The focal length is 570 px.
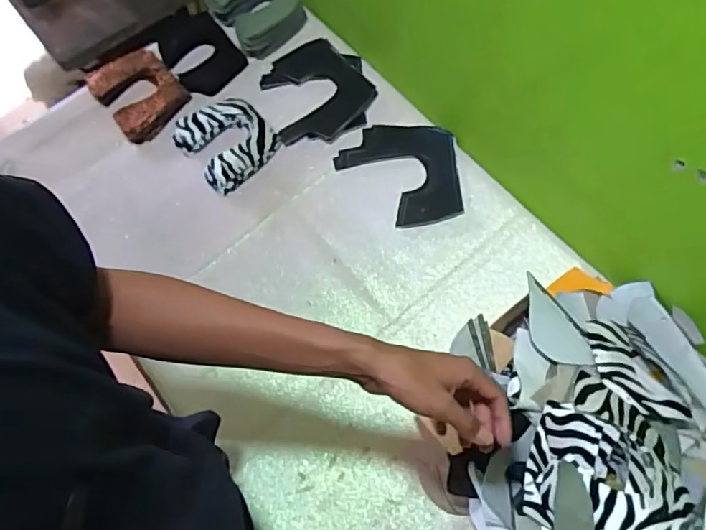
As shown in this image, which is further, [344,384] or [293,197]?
[293,197]

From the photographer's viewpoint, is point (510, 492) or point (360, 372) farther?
point (510, 492)

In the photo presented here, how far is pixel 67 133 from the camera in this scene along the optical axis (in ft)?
3.089

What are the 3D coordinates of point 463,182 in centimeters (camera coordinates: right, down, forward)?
(17.6, -13.1, 89.7)

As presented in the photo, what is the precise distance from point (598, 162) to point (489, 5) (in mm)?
244

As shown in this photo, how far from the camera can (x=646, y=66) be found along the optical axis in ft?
1.907

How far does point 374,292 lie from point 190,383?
11.40 inches

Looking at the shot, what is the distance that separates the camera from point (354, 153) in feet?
3.047

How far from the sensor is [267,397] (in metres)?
0.785

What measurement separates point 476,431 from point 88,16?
1009mm

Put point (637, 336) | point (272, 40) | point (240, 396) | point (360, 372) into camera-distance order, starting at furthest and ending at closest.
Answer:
1. point (272, 40)
2. point (240, 396)
3. point (637, 336)
4. point (360, 372)

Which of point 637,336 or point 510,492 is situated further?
point 637,336

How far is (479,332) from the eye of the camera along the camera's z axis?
68.0cm

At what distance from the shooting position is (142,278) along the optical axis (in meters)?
0.488

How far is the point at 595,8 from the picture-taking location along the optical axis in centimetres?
59.7

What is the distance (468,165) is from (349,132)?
20.4 centimetres

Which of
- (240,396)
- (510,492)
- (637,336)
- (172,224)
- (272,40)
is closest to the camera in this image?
(510,492)

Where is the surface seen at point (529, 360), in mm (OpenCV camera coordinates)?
(211, 115, 677)

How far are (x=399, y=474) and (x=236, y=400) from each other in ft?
0.792

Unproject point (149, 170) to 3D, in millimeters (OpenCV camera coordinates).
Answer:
(-331, -154, 922)

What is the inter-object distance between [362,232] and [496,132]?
25.3 centimetres

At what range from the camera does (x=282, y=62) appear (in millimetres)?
985

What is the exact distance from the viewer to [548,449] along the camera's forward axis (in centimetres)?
61.1
